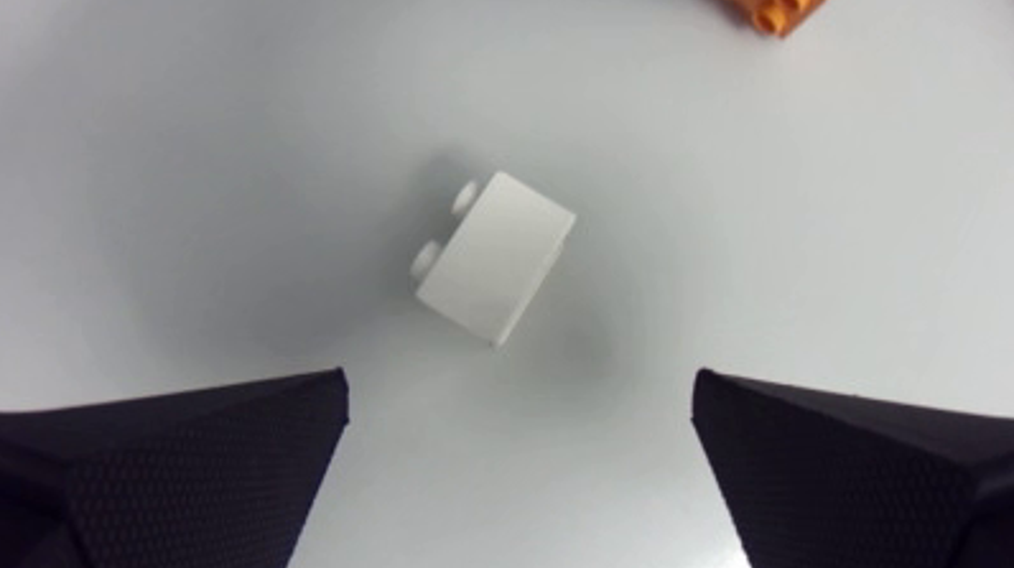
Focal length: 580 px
The camera sees the white brick at a depth of 4.5 inches.
The true length of the white brick, not its pixel size, is 1.2 inches.
The real-world width of the white brick is close to 0.8 inches.
